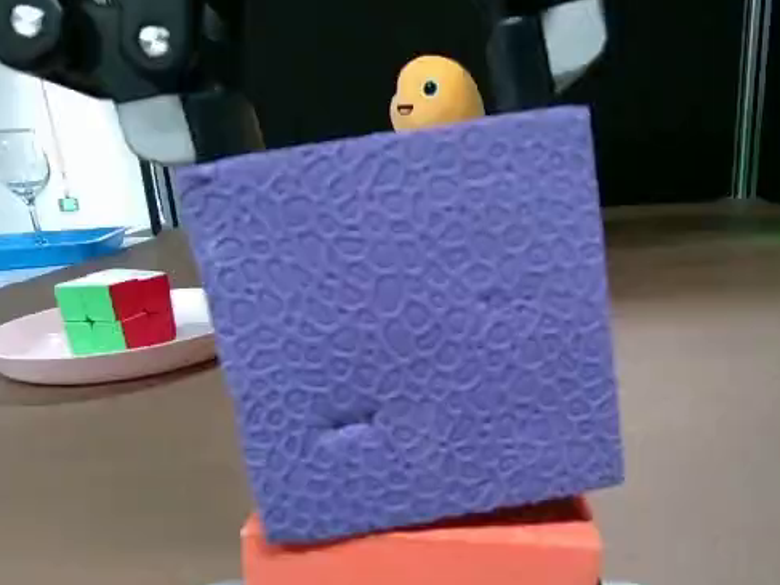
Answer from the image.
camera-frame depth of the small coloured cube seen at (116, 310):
16 in.
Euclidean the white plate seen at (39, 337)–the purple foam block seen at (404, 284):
18 in.
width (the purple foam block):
2 in.
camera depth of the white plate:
17 in.
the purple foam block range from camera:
3 in.
